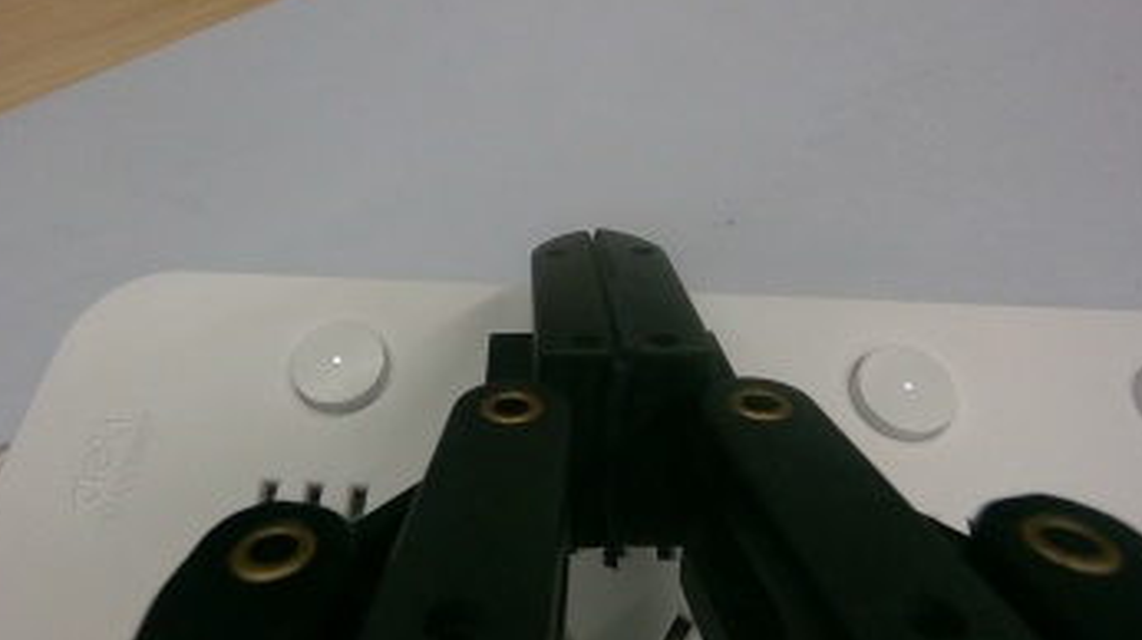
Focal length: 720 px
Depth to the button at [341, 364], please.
Its depth is about 0.108 metres.

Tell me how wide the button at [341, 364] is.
That'd be about 0.014 metres.

